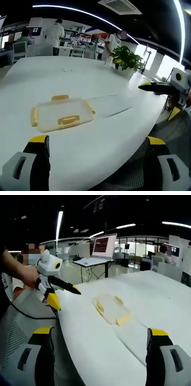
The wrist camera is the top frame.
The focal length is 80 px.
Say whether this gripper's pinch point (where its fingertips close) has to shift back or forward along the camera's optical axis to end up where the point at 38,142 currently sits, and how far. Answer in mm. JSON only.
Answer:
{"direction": "back", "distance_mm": 54}

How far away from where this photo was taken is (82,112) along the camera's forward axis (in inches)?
10.84

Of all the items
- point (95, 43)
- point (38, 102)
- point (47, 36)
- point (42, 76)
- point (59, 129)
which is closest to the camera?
point (59, 129)

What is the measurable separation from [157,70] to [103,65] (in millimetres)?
5228

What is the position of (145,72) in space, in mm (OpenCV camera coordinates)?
(3406, -1620, 4857)

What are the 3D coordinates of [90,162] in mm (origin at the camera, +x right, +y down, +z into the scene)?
(-13, 151, 147)

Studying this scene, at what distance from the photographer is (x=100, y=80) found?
0.557 meters

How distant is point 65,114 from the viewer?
0.805 feet

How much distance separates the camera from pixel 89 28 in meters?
4.595

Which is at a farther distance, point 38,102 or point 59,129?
point 38,102

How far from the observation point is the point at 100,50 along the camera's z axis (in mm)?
4797

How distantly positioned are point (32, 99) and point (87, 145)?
0.250m

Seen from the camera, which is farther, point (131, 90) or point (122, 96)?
point (131, 90)

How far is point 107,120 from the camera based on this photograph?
27.8cm

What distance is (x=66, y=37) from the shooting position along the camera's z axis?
4311 millimetres

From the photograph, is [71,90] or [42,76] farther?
[42,76]

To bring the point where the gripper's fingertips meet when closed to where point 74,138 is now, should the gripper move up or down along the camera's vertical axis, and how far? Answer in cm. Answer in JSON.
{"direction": "down", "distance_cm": 5.4}

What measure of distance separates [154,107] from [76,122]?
1.748 feet

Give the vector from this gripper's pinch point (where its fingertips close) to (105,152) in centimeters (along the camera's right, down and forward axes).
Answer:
(2.4, 8.9, 5.6)

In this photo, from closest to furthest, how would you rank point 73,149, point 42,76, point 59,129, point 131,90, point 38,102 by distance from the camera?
point 73,149 → point 59,129 → point 38,102 → point 42,76 → point 131,90

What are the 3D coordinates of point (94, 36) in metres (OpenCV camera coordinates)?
(-0.076, -3.045, 3.538)

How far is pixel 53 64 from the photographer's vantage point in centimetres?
61.6

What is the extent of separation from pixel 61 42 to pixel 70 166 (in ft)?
19.543

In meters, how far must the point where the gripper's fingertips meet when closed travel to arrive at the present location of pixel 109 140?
0.121

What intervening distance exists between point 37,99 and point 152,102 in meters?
0.708

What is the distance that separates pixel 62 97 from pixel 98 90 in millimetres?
206

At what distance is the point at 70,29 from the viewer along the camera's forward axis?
4.099 meters
